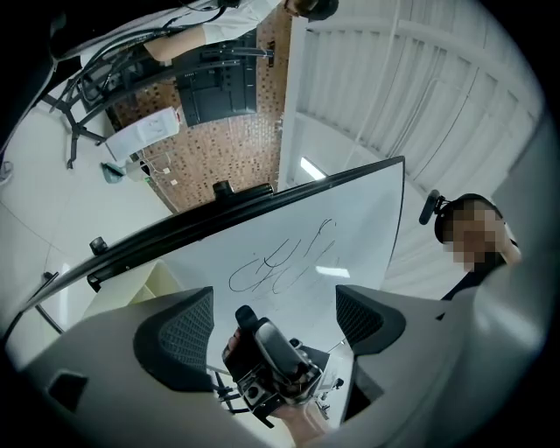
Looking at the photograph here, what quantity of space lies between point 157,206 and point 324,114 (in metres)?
3.193

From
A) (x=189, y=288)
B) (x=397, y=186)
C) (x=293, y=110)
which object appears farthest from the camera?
(x=293, y=110)

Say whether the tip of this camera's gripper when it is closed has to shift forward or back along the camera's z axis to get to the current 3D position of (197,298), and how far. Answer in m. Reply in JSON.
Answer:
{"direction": "back", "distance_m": 0.051}

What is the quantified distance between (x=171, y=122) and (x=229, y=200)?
5.728ft

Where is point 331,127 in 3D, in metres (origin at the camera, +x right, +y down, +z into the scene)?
(0.775, -1.365, 1.600)

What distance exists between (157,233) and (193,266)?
0.066 meters

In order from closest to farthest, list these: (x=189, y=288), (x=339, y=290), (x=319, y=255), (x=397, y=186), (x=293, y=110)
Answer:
1. (x=339, y=290)
2. (x=189, y=288)
3. (x=319, y=255)
4. (x=397, y=186)
5. (x=293, y=110)

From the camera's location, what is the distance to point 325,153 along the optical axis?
2.004m

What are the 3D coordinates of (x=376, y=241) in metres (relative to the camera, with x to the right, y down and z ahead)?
(0.340, 0.069, 0.389)

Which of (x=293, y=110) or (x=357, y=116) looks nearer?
(x=357, y=116)

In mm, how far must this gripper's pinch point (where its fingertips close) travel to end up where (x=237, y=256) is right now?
99

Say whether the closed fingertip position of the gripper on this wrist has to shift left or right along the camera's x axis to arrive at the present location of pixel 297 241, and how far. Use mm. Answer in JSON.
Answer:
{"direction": "right", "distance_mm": 25}

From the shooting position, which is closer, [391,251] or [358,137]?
[391,251]

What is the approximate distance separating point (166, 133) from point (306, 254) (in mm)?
1850

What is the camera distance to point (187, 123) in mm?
876

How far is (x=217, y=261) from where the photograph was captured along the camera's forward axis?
0.562 ft

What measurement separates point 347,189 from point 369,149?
1.701 metres

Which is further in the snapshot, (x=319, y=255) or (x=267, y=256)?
(x=319, y=255)

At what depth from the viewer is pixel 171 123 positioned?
1.003m

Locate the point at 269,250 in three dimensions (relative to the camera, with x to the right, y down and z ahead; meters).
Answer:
(-0.012, 0.047, 0.204)

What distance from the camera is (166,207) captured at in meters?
2.072

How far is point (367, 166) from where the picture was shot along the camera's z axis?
0.869ft

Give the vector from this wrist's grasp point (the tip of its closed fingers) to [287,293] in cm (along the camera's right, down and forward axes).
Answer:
(1.2, 9.9, 14.5)

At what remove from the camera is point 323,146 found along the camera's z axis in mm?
1973

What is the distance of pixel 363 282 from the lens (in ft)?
1.468

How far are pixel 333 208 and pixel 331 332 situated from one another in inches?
25.19

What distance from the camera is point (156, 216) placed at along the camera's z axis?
1.767 metres
